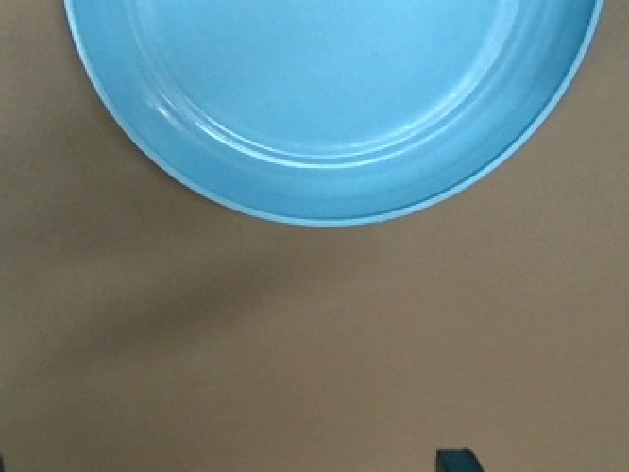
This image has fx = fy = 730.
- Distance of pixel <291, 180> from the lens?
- Around 30.4 cm.
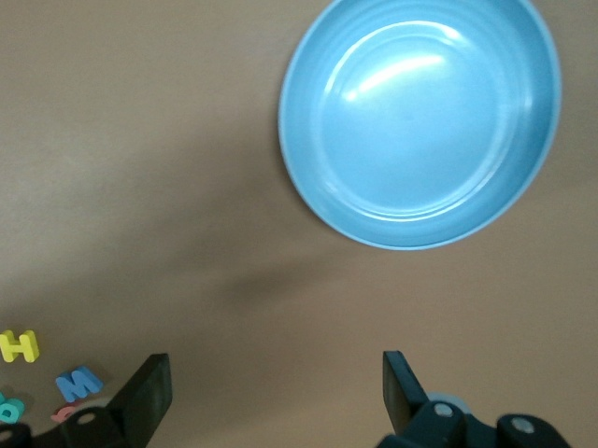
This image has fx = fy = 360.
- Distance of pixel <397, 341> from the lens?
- Around 34.6 cm.
